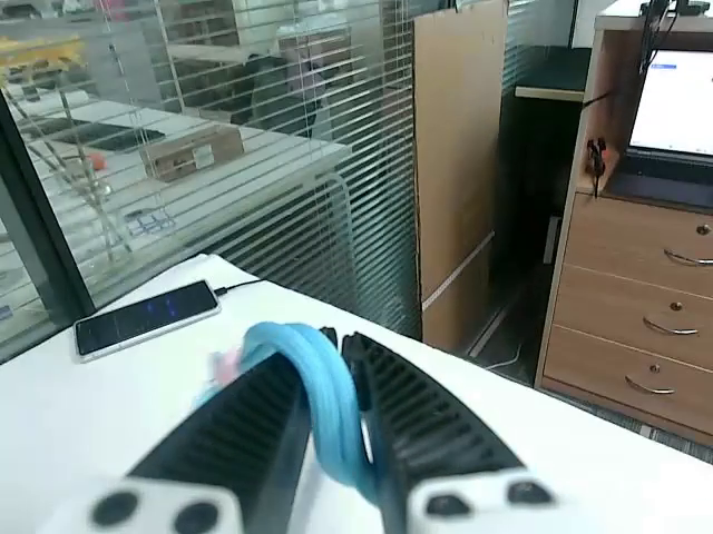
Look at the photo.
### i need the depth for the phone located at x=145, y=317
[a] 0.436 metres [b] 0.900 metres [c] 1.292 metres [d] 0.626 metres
[d] 0.626 metres

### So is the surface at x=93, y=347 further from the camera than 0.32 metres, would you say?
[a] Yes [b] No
[a] Yes

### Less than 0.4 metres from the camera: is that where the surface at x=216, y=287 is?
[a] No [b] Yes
[a] No

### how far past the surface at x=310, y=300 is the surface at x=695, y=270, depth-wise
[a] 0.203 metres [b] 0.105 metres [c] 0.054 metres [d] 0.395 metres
[d] 0.395 metres

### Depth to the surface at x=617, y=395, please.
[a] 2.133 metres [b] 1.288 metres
[b] 1.288 metres

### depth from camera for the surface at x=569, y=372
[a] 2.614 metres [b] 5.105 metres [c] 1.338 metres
[c] 1.338 metres

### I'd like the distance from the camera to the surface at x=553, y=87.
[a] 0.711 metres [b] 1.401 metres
[b] 1.401 metres

